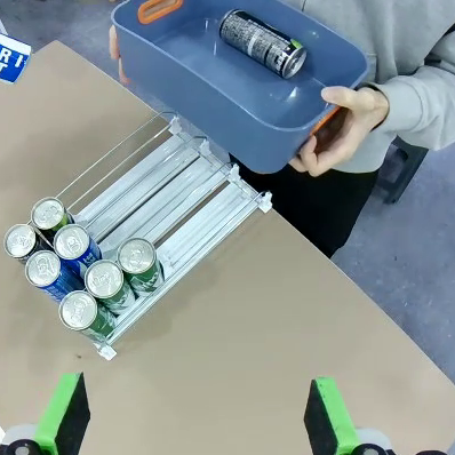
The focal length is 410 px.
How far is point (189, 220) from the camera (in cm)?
69.3
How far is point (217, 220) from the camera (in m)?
0.69
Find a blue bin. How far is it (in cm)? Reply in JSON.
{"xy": [176, 72], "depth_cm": 43.6}
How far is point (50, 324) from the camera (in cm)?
65.5
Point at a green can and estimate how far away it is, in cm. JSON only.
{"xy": [141, 266], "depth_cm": 53.1}
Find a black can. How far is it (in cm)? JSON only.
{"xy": [242, 31], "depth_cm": 47.7}
